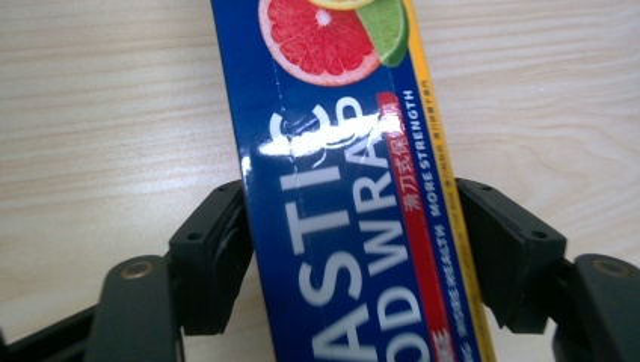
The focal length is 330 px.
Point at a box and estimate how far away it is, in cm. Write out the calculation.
Pixel: (363, 254)
Edge pixels: (246, 201), (449, 161)
Size in the image = √((449 − 246)² + (201 − 161)²) = 207 px
Actual size ≈ 5.0 cm
Depth = focal length × actual size ÷ size in the image = 330 × 5.0 ÷ 207 = 8.0 cm
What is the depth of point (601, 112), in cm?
15.3
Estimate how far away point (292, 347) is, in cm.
6.9
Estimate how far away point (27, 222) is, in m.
0.113
